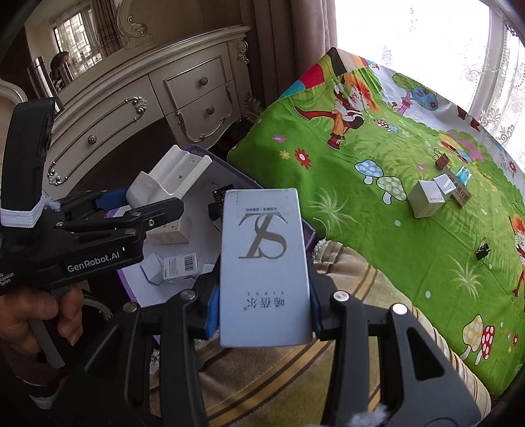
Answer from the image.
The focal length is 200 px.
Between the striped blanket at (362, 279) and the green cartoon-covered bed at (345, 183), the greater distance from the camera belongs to the green cartoon-covered bed.
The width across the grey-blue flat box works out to 0.040 metres.
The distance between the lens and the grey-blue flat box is 0.091 metres.
